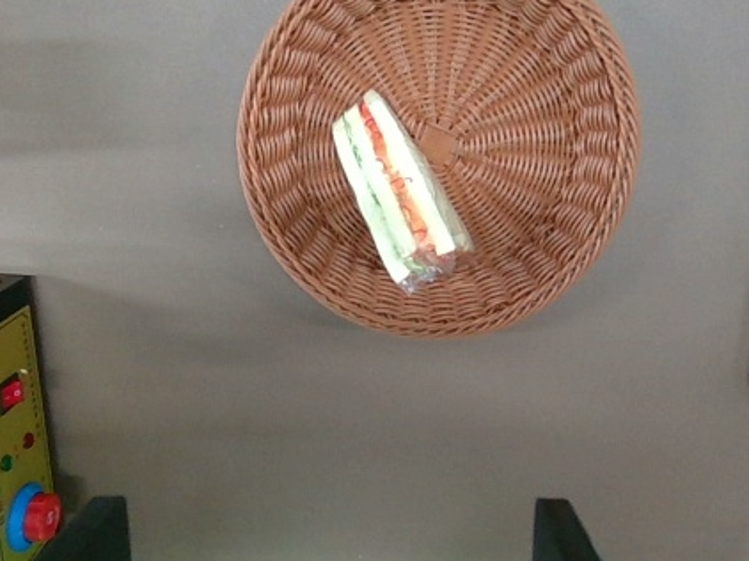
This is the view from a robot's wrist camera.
1. Estimate depth: the basket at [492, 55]. Report lengths in centimetres. No need to be exact.
52
2. vertical gripper-frame offset to the basket (centimetres)? No need to be exact. Positive means down.
-17
3. From the wrist camera, does the basket show up left or right of the gripper?
right
